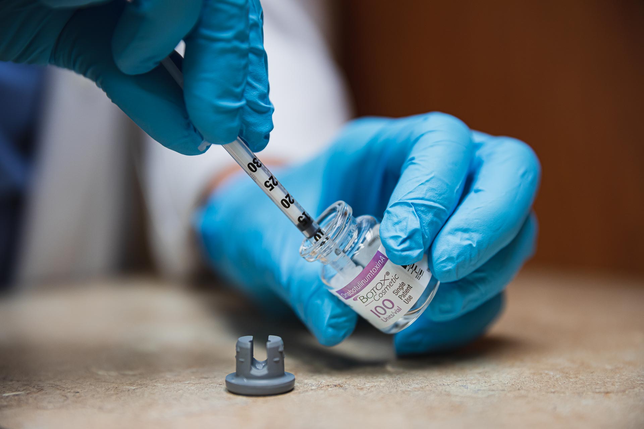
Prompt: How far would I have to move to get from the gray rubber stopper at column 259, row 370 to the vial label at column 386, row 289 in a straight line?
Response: 4.1 cm

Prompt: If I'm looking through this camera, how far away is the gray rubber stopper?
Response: 20.3 cm

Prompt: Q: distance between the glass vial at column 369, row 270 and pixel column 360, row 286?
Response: 0.5 cm

